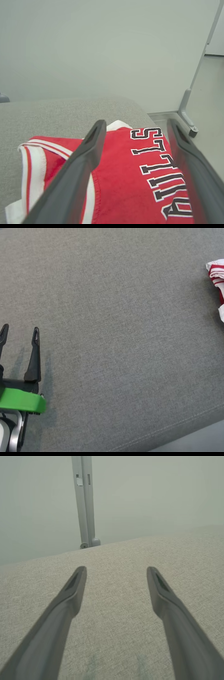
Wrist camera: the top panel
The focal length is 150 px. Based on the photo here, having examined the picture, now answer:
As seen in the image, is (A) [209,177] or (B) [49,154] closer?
(A) [209,177]

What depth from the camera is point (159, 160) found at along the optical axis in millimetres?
211

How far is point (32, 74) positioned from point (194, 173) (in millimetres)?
728

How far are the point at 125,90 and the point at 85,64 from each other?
0.809 ft

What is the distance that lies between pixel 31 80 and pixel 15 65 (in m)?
0.08

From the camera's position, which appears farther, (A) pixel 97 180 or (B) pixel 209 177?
(A) pixel 97 180

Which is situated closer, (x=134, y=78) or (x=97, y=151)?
(x=97, y=151)

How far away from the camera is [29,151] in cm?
18.3

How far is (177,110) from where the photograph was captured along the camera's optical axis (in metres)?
1.00

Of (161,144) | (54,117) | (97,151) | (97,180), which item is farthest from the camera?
(54,117)

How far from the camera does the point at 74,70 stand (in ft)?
2.28

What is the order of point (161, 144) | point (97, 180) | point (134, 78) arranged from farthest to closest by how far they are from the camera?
point (134, 78) > point (161, 144) > point (97, 180)

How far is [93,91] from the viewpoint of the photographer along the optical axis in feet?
2.54

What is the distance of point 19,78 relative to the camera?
2.197 feet

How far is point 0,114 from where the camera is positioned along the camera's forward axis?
1.206ft

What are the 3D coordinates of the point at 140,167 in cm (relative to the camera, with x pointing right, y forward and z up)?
(3.8, 20.1, -7.4)

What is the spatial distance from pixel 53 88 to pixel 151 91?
509 millimetres

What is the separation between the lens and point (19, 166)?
254mm

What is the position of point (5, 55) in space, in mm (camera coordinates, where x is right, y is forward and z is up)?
(-399, 609, 212)

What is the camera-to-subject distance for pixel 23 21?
562 millimetres

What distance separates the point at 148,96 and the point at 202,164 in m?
0.83

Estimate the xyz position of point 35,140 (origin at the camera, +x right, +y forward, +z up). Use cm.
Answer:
(-9.5, 20.3, -3.6)

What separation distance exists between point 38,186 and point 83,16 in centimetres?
60.8
